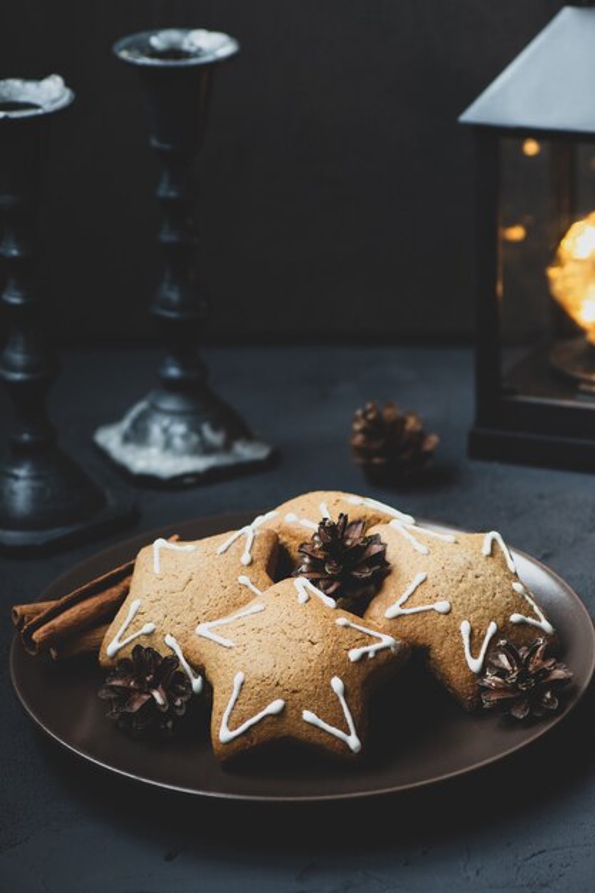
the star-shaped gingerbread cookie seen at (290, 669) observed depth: 82 centimetres
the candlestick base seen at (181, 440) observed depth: 113 centimetres
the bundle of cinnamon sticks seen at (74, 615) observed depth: 89 centimetres
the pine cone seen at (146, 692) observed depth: 84 centimetres
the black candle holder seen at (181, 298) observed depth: 112 centimetres
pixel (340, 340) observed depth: 131 centimetres
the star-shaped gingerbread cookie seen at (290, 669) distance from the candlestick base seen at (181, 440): 32 centimetres
